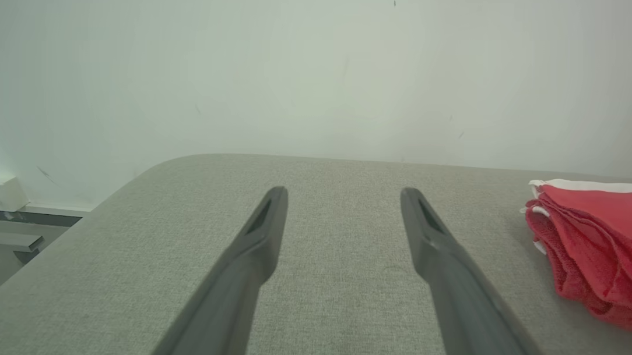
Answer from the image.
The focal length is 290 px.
Which is the more faraway one, the spot at (265, 300) or the spot at (38, 213)? Reply in plain English.
Answer: Farther: the spot at (38, 213)
Estimate the distance from the camera to the spot at (263, 55). Reply in plain English.
Answer: Somewhere near 23.0 inches.
Please compute the straight-line distance between the spot at (265, 300) and the spot at (99, 160). Reply in plain English.
Answer: Estimated: 28.6 inches.
Which one is less deep in the scene, the spot at (599, 314) or the spot at (578, 106)? Reply in plain English.
Answer: The spot at (599, 314) is the nearer one.
The spot at (63, 202) is how far from the camera? Reply in plain English.
Answer: The depth is 31.8 inches.
